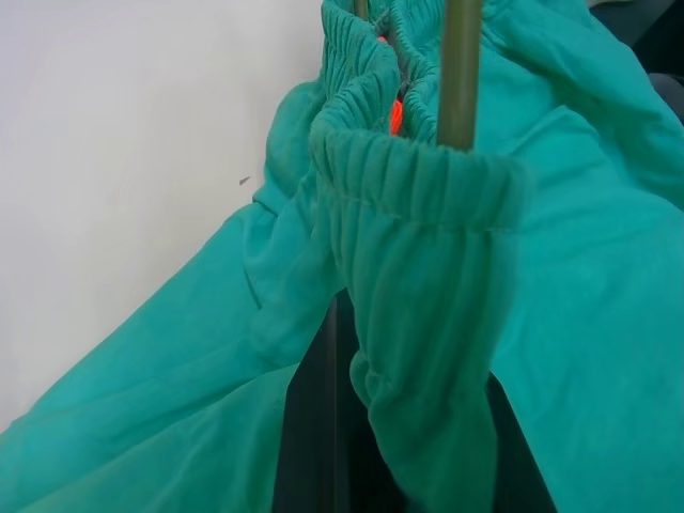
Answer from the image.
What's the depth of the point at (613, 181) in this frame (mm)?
168
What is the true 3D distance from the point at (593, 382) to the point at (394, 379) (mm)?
91
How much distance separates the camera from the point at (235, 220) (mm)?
182
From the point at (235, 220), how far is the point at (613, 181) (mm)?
156
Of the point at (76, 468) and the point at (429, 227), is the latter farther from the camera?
No.
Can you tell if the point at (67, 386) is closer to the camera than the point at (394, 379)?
No.
